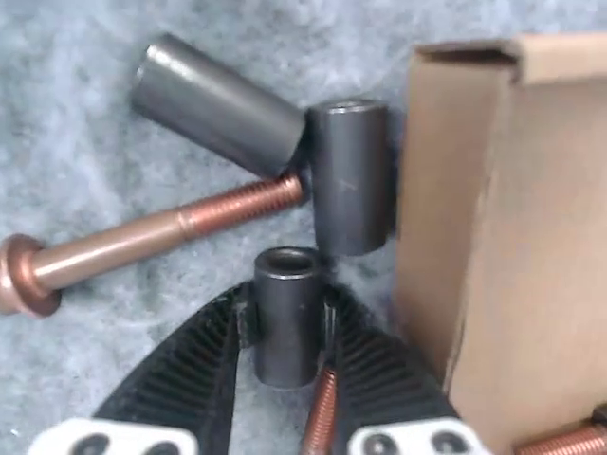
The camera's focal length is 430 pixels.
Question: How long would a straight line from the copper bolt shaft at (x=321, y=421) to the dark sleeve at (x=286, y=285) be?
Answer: 53 mm

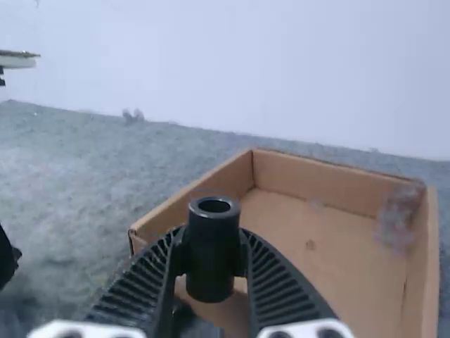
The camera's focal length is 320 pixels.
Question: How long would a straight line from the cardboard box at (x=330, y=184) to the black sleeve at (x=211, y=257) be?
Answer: 186 mm

